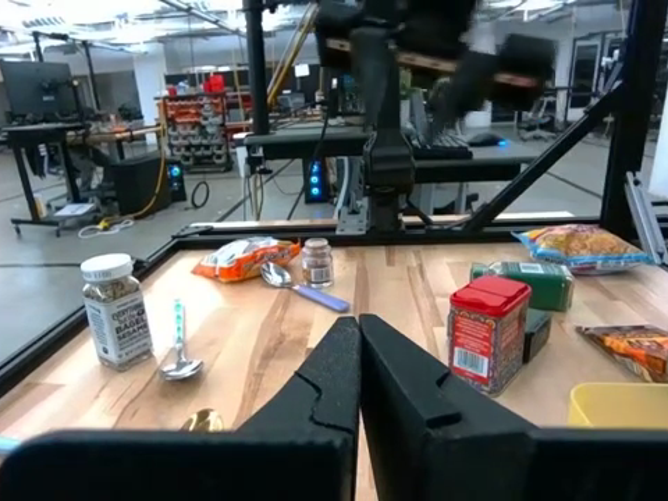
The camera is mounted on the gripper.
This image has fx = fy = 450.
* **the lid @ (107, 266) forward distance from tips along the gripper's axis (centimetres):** 29.5
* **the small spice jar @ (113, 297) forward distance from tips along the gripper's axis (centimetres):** 29.0
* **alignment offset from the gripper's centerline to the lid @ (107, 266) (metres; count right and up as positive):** (-0.205, -0.099)
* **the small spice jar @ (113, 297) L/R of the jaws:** left
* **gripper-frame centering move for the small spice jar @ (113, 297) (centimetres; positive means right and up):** (-20.2, -12.8)
